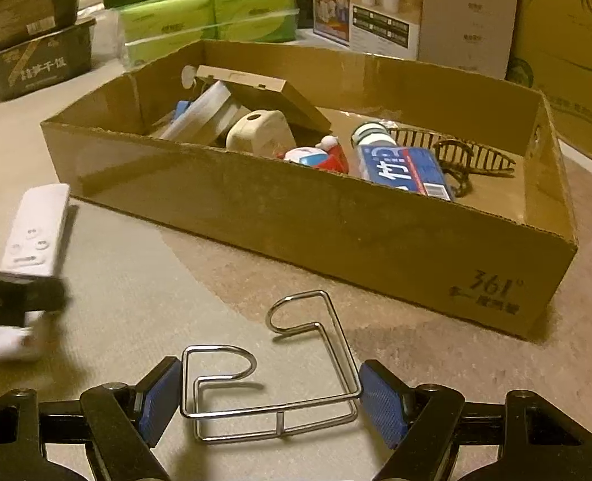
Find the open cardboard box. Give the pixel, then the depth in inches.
x=386, y=249, 7.7 inches

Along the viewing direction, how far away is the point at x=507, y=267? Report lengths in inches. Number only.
6.8

